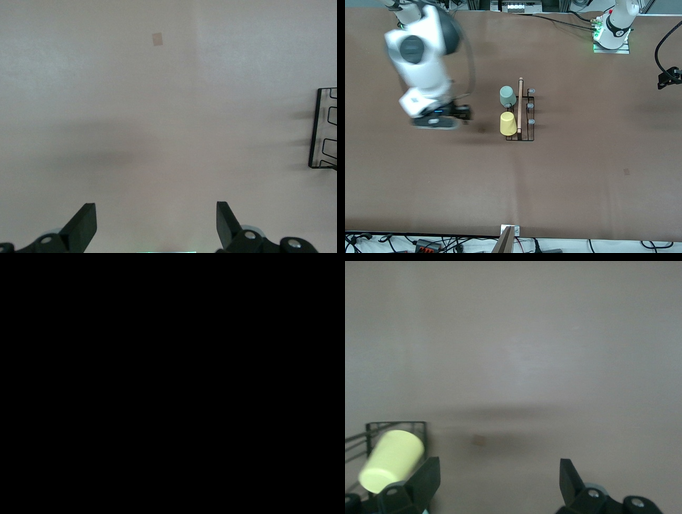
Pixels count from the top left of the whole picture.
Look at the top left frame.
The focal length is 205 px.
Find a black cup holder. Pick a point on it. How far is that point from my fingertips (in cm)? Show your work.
Where the fingertips would meet: pixel (157, 205), depth ≈ 16.4 cm
Black cup holder: pixel (322, 129), depth ≈ 56.3 cm
Ahead = object depth − fingertip depth = 56.3 − 16.4 = 39.9 cm
Right of the fingertips ≈ 43.5 cm
Down from the fingertips ≈ -6.1 cm
Straight-line distance = √(ahead² + right² + down²) = √(39.9² + 43.5² + (-6.1)²) = 59.3 cm
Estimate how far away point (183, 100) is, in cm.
54.7
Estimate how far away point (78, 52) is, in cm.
52.1
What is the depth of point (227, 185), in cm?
60.1
